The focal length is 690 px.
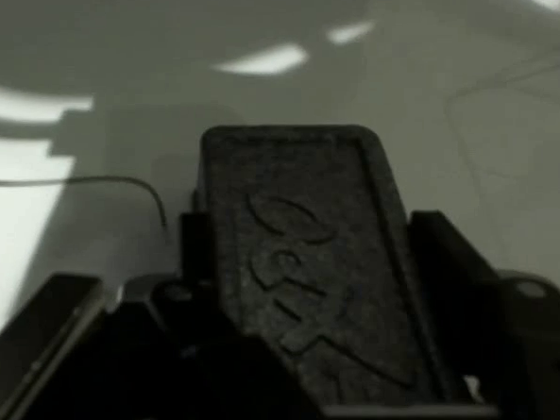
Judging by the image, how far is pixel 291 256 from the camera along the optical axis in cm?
15.7

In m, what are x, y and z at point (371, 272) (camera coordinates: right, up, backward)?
(0.020, -0.013, -0.155)

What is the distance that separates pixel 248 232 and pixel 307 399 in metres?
0.071

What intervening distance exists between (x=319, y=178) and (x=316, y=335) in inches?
1.79

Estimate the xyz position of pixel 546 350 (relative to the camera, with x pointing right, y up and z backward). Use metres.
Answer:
(0.038, -0.020, -0.107)

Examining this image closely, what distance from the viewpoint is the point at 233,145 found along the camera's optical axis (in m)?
0.177

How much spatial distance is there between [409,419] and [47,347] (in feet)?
0.174

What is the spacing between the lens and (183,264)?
138mm

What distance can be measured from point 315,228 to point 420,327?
33 millimetres

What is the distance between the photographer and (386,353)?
14.2cm

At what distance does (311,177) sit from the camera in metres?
0.174

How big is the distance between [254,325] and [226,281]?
1.2 cm

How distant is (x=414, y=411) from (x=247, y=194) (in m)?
0.078

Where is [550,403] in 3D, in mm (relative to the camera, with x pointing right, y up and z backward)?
(34, -25, -95)

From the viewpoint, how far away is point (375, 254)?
160mm

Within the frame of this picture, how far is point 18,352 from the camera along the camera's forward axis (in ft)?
0.330

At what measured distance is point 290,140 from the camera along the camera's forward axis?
0.181 m

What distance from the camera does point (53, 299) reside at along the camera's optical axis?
4.48 inches

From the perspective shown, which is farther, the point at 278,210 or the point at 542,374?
the point at 278,210
